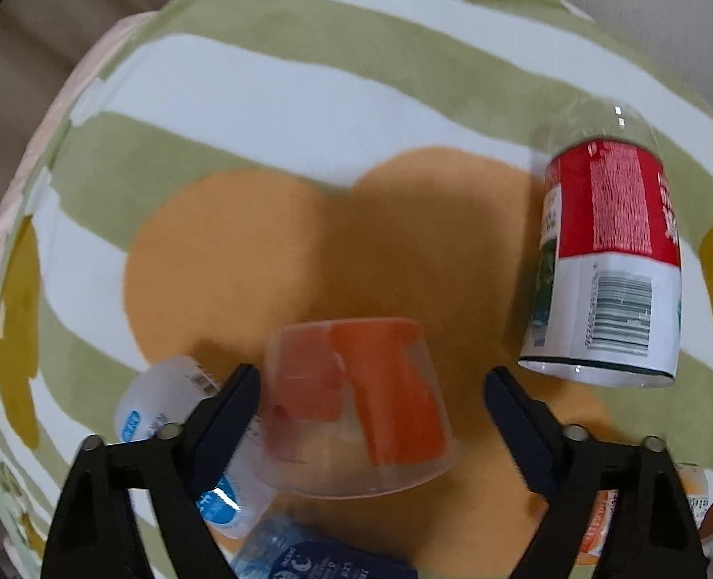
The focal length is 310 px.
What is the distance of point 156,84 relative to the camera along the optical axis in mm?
136

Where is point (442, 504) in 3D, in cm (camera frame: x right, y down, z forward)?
(3.9, 10.2, 11.9)

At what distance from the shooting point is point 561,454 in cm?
5.8

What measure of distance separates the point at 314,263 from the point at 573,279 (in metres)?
0.098

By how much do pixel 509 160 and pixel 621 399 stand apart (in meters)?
0.137

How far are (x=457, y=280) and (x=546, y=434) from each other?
7.2 cm

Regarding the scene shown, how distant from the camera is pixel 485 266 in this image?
0.396ft

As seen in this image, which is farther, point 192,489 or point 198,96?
point 198,96

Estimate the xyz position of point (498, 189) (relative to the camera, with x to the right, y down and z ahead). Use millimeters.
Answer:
(60, -43, 119)

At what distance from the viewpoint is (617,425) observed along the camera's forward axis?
110 mm

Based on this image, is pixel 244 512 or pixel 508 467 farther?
pixel 508 467

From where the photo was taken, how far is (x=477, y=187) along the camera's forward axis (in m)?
0.120

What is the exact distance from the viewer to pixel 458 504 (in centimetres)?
11.7

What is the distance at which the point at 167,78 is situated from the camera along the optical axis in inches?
5.35

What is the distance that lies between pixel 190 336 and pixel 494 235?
142 millimetres

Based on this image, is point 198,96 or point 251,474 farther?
point 198,96

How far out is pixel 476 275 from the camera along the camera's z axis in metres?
0.121
